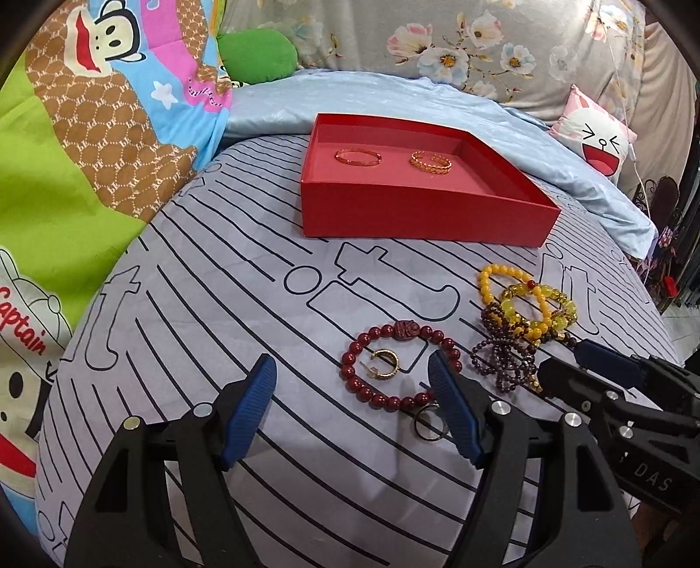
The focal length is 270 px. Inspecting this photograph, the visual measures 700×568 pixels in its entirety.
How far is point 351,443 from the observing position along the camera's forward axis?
0.374 feet

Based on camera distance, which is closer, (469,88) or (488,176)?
(488,176)

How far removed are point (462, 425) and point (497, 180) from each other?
12.72 inches

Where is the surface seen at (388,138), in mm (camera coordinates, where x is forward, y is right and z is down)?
(361, 58, -219)

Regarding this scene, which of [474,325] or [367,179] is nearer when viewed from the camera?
[474,325]

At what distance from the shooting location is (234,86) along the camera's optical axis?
0.632m

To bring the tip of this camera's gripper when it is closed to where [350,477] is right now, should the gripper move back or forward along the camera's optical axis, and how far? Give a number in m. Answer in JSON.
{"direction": "back", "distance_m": 0.029}

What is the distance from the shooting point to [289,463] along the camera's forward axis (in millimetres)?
104

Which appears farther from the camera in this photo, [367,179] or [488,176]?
[488,176]

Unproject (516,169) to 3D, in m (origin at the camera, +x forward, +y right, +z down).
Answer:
(0.253, 0.196, -0.135)

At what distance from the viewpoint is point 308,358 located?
0.143 m

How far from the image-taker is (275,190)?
0.258 meters

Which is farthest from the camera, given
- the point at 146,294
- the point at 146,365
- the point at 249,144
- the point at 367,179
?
the point at 249,144

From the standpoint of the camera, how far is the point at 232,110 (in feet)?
1.266

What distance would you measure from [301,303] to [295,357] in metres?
0.038

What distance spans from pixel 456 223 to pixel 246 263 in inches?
6.61

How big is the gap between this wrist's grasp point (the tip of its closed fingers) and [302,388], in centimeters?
3.2

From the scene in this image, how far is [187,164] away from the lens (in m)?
0.287

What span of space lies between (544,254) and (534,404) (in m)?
0.171

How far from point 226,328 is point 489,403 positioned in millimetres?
143

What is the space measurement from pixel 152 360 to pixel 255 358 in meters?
0.069

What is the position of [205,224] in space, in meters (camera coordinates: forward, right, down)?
(0.213, -0.130, -0.053)

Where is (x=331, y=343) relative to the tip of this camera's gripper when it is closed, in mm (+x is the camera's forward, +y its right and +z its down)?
(20, -10, -1)

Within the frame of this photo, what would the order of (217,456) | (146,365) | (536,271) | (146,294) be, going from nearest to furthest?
(217,456) < (146,365) < (146,294) < (536,271)

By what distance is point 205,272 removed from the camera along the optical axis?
0.177m

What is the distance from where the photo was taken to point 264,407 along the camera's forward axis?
9.9 cm

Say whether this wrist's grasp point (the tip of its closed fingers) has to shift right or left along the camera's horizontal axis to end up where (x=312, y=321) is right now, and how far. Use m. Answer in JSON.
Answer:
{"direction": "left", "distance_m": 0.023}
